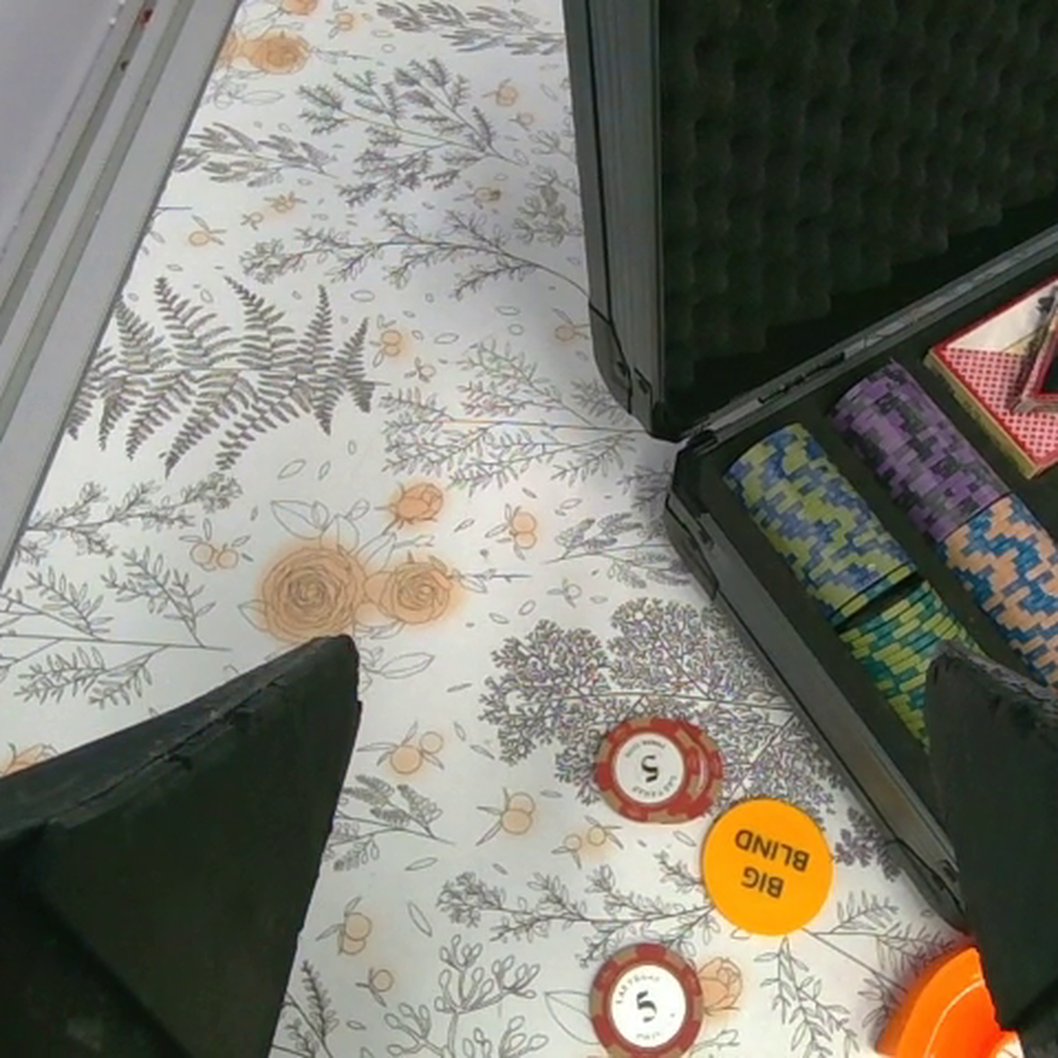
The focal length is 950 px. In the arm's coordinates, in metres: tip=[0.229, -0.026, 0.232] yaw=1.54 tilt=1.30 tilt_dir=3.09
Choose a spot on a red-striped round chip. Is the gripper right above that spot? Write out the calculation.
Red-striped round chip: pixel (657, 768)
Going straight down, the gripper lands at: (580, 834)
Gap right in the image ≈ 0.028 m
Gap up in the image ≈ 0.024 m
Image right, in the arm's axes = (cos(yaw), sin(yaw)) = (cos(1.54), sin(1.54)) = (0.031, 1.000)
Image up, in the arm's axes = (-sin(yaw), cos(yaw)) = (-1.000, 0.031)
Move = gap right · image right + gap up · image up = 0.028 · (0.031, 1.000) + 0.024 · (-1.000, 0.031) = (-0.023, 0.029) m
Target = tip + move = (0.229, -0.026) + (-0.023, 0.029) = (0.206, 0.003) m
Length of the move = √((-0.023)² + 0.029²) = 0.037 m
Lined up (within 0.02 m)? 0.037 ≥ 0.02, so no
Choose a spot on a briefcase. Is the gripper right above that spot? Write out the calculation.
Briefcase: pixel (900, 155)
Going straight down, the gripper lands at: (580, 834)
Gap right in the image ≈ 0.107 m
Gap up in the image ≈ 0.231 m
Image right, in the arm's axes = (cos(yaw), sin(yaw)) = (cos(1.54), sin(1.54)) = (0.031, 1.000)
Image up, in the arm's axes = (-sin(yaw), cos(yaw)) = (-1.000, 0.031)
Move = gap right · image right + gap up · image up = 0.107 · (0.031, 1.000) + 0.231 · (-1.000, 0.031) = (-0.228, 0.114) m
Target = tip + move = (0.229, -0.026) + (-0.228, 0.114) = (0.001, 0.088) m
Length of the move = √((-0.228)² + 0.114²) = 0.255 m
Lined up (within 0.02 m)? 0.255 ≥ 0.02, so no
